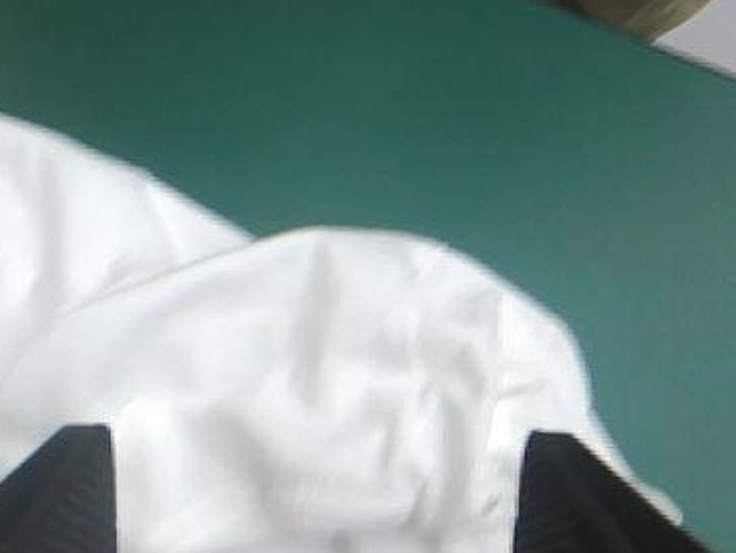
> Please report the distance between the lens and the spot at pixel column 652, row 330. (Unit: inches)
about 14.1 inches
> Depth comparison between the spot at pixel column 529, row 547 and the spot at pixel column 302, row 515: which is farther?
the spot at pixel column 302, row 515
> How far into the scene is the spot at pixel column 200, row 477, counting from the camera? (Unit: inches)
about 12.4 inches
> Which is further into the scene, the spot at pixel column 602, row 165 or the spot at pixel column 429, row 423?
the spot at pixel column 602, row 165
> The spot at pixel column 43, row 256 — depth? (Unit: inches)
about 13.4 inches
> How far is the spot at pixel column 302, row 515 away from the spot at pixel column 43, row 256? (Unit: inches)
about 5.0 inches
